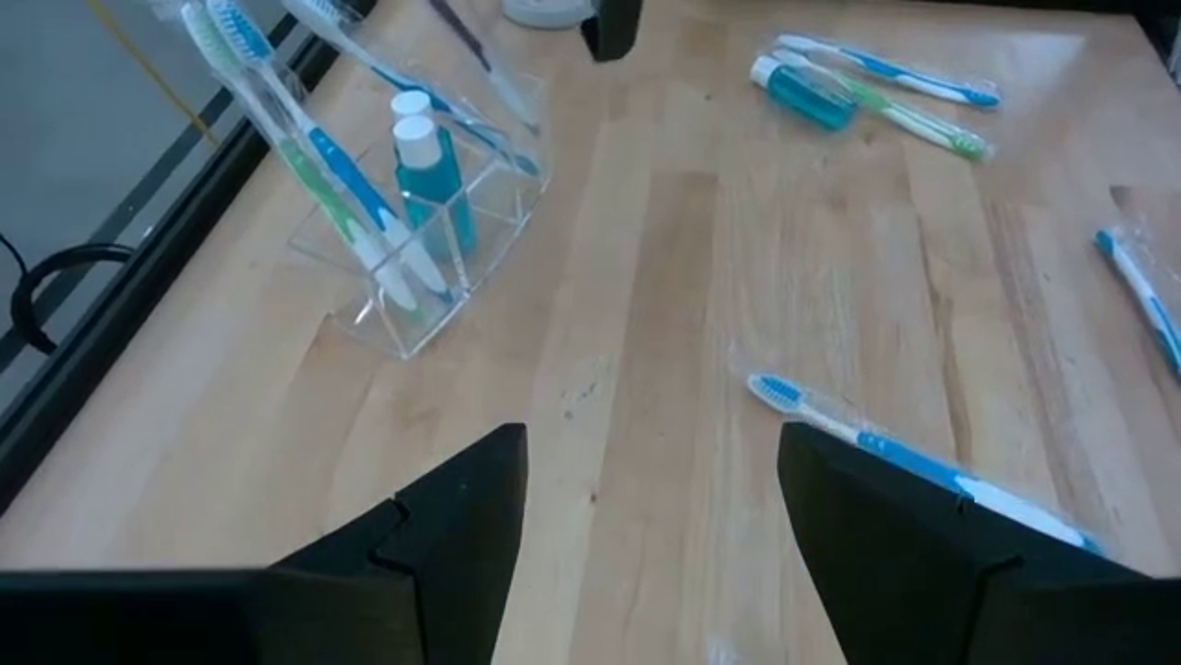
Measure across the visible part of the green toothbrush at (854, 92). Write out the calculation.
True span: about 18.3 cm
Endpoints: (774, 55), (989, 154)
Span in pixels = sqrt((989 - 774)^2 + (154 - 55)^2) = 237 px
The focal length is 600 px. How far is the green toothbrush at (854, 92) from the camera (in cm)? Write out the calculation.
Distance = focal length * true span / span in pixels = 600 * 18.3 / 237 = 46.3 cm
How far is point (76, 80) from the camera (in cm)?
198.1
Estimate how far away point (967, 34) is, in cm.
53.7
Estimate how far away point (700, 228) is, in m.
0.411
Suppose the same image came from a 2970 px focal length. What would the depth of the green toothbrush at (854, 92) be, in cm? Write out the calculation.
Distance = focal length * true span / span in pixels = 2970 * 18.3 / 237 = 229.3 cm
